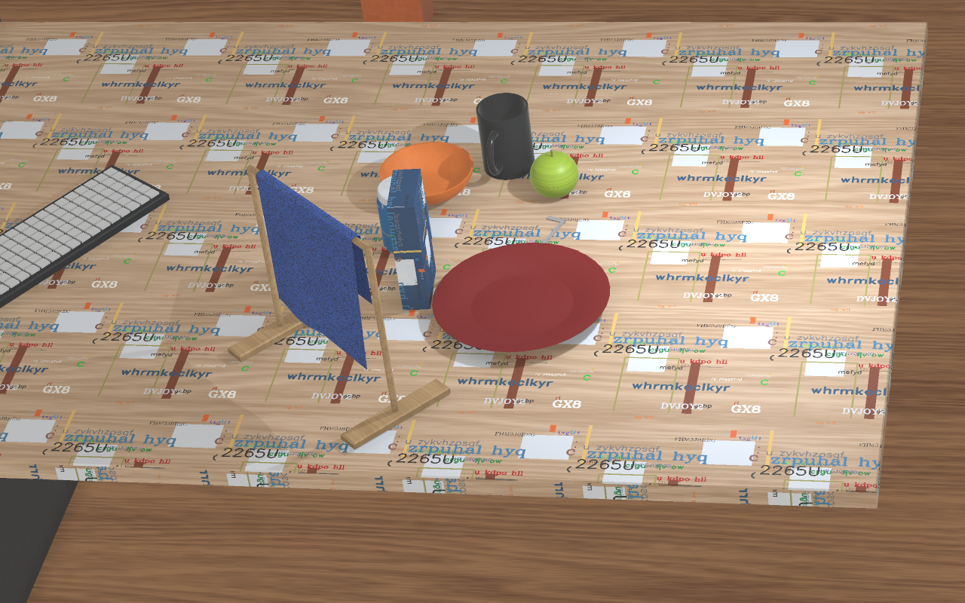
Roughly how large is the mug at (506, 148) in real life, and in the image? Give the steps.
Physical span ≈ 12.6 cm
Opposite edges: (500, 93), (510, 179)
Span in the image = √((510 - 500)² + (179 - 93)²) = 87 px
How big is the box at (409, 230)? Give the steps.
Physical span ≈ 19.8 cm
Opposite edges: (400, 169), (422, 309)
Span in the image = √((422 - 400)² + (309 - 169)²) = 142 px
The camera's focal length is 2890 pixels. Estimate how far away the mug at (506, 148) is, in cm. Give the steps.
Distance = focal length · physical span / span in the image = 2890 · 12.6 / 87 = 418.6 cm
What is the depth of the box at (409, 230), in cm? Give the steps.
Distance = focal length · physical span / span in the image = 2890 · 19.8 / 142 = 403.0 cm
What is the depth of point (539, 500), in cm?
497.7
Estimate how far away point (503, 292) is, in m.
3.993
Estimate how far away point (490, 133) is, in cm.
415.6
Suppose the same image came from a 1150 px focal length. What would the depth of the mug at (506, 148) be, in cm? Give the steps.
Distance = focal length · physical span / span in the image = 1150 · 12.6 / 87 = 166.6 cm
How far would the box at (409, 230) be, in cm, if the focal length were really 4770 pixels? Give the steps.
Distance = focal length · physical span / span in the image = 4770 · 19.8 / 142 = 665.1 cm
